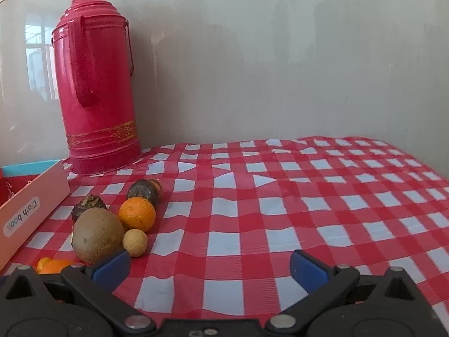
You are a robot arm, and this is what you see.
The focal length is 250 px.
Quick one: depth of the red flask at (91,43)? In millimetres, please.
306 millimeters

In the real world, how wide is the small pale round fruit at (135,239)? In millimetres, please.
22 millimeters

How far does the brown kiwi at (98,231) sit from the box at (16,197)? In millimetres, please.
137 millimeters

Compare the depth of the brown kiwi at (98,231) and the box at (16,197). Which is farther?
the box

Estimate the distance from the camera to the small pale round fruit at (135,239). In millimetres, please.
207 millimeters

